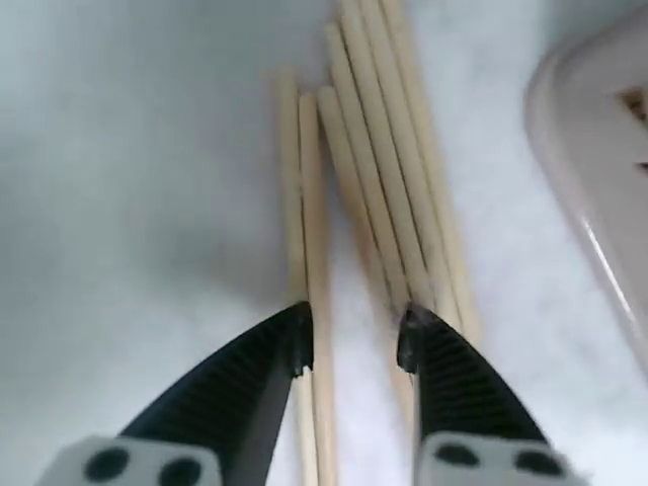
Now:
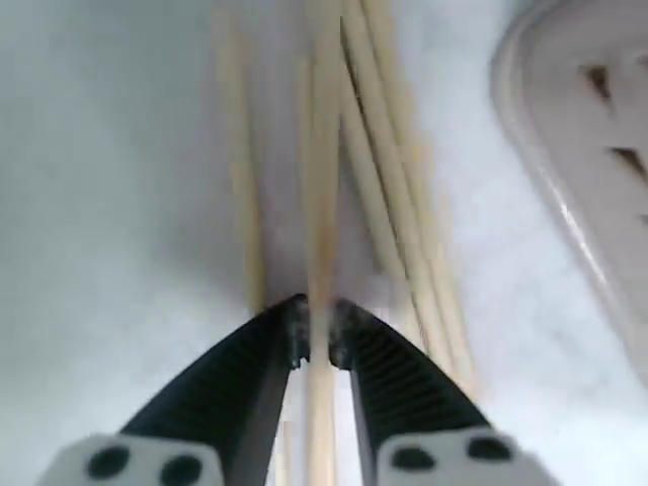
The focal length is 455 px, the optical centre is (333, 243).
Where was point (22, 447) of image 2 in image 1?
[49, 444]
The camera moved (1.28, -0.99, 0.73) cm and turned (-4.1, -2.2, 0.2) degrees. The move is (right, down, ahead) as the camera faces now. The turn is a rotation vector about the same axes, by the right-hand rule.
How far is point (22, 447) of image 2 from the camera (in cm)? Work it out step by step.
In image 1: (49, 444)
Lens distortion: small
Corrected for the turn = (49, 444) rotated by (4.1, 2.2, -0.2) degrees = (81, 403)
Disparity in x = 81 - 22 = 59 px
Pixels from centre = 81 - 333 = -252 px
Depth = (focal length · move right - pixels from centre · move ahead) / disparity = (455 · 1.28 - (-252) · 0.73) / 59 = (582.4 - (-183.96)) / 59 = 766.36 / 59 = 13.0 cm
